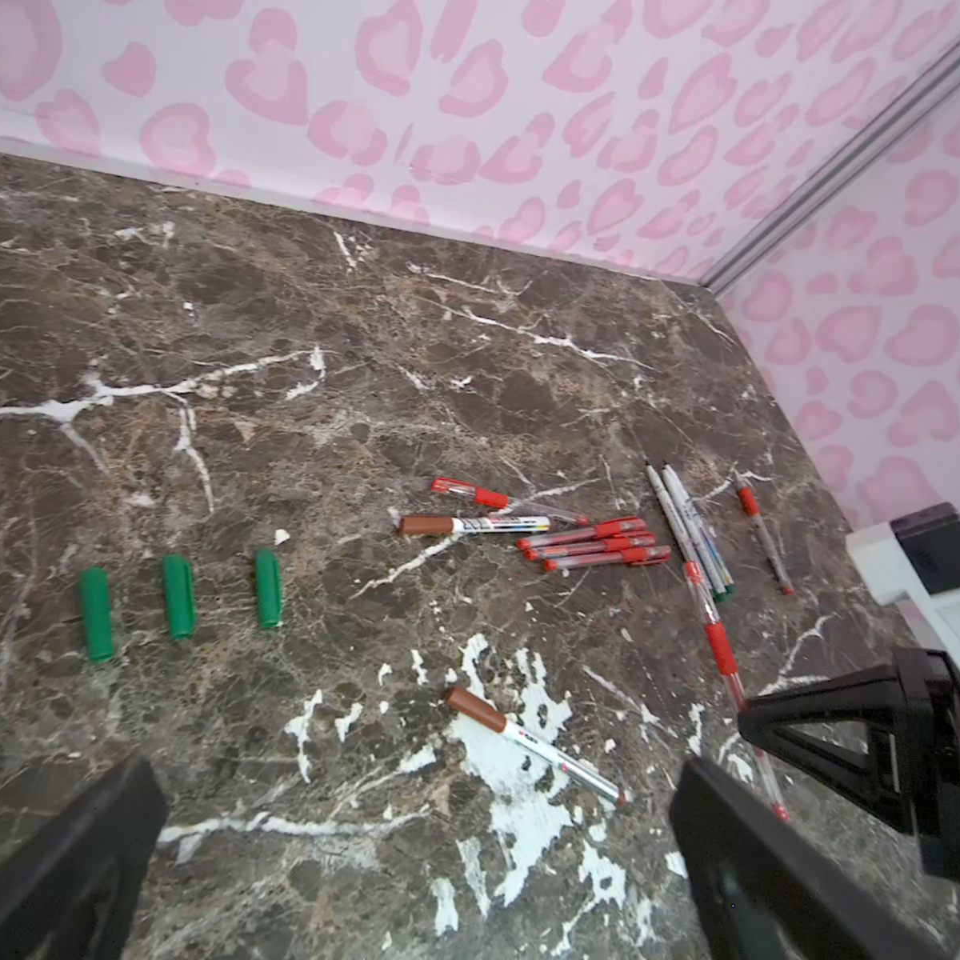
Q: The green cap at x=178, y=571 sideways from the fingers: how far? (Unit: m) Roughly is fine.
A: left: 0.12 meters
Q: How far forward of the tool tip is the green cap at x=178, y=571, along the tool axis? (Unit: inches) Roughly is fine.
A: 7 inches
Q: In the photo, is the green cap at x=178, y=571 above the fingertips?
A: yes
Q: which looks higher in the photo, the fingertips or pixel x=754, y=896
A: the fingertips
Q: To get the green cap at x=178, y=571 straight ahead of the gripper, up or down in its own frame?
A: down
